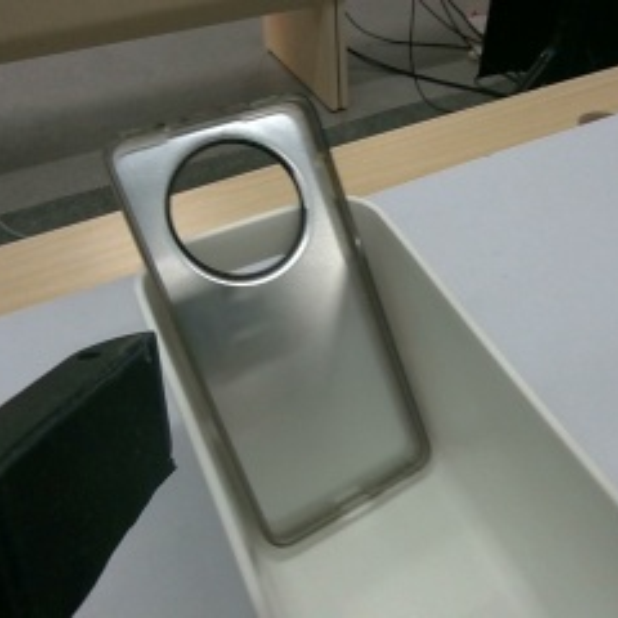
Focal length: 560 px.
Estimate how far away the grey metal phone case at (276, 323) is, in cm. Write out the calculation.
Actual size ≈ 16.4 cm
Opposite edges: (206, 123), (342, 512)
Size in the image = sqrt((342 - 206)^2 + (512 - 123)^2) = 412 px
Depth = focal length * actual size / size in the image = 560 * 16.4 / 412 = 22.3 cm
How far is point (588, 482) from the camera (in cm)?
15.6
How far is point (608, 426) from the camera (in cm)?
26.9
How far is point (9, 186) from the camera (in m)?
1.52
